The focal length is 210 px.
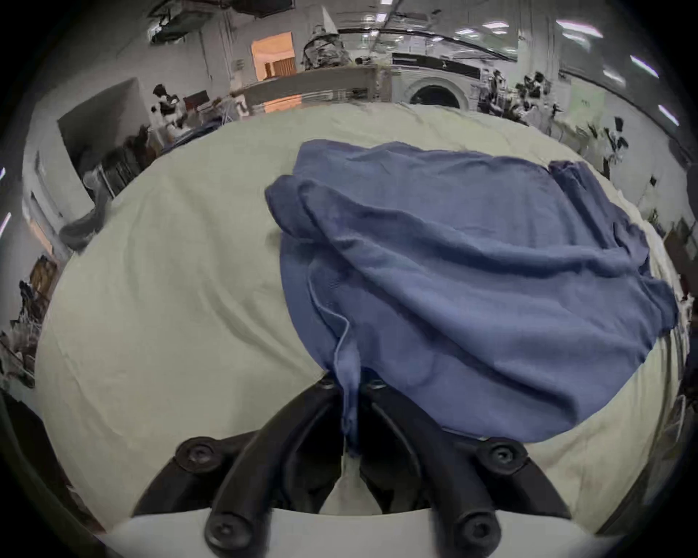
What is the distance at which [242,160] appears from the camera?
25.6cm

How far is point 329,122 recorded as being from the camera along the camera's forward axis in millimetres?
353

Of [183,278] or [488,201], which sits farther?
[488,201]

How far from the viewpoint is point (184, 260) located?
14.3 centimetres

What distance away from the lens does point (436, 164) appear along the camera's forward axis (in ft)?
0.652

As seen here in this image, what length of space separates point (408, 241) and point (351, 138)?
0.699ft

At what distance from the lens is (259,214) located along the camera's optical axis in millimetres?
167

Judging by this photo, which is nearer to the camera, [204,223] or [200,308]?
[200,308]

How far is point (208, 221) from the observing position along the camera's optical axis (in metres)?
0.170

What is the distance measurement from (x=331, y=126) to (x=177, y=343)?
0.411m

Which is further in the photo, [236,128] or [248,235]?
[236,128]

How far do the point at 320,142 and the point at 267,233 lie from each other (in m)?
0.152

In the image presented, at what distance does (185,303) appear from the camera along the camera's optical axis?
0.390 ft

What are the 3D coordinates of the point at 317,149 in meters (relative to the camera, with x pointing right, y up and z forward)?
(-0.038, 0.155, 0.213)

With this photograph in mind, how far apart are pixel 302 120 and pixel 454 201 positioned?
1.447 ft

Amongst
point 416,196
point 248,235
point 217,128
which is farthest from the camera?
point 217,128

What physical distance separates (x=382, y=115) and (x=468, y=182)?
1.137ft

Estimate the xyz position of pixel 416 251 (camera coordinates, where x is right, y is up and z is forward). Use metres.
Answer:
(0.056, 0.024, 0.167)

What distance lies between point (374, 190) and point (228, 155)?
0.283 m

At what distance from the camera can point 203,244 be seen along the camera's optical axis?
0.497 feet

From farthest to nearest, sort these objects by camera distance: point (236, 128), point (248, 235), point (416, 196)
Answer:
point (236, 128)
point (416, 196)
point (248, 235)

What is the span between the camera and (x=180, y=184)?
0.246 m

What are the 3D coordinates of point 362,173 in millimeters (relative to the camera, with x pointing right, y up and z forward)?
(15, 122, 218)
